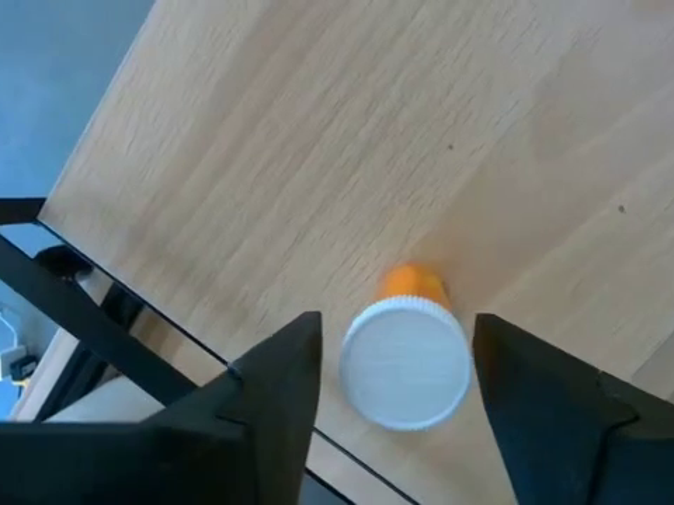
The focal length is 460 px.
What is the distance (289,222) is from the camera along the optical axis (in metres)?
0.152

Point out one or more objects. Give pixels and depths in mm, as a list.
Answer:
- white cap [403, 355]: 87 mm

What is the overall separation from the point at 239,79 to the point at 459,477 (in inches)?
6.03

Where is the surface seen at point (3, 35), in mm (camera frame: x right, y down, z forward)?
(-880, -574, 1254)

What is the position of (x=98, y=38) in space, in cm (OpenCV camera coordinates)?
(-61.0, -55.0, 120.3)

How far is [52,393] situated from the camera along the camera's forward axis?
33.6 centimetres

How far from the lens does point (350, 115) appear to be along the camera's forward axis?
0.473ft

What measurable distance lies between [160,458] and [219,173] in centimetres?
12.8

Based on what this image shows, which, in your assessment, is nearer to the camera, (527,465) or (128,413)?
(527,465)

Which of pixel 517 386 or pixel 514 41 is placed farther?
pixel 514 41

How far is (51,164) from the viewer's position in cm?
128.0

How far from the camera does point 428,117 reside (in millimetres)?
140

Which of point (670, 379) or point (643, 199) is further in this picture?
point (670, 379)

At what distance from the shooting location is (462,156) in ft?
0.458

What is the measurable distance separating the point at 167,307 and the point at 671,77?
0.176 metres

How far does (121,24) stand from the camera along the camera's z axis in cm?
118.7

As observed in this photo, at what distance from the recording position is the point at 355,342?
0.088 metres

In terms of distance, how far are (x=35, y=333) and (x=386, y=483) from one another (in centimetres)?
150.4
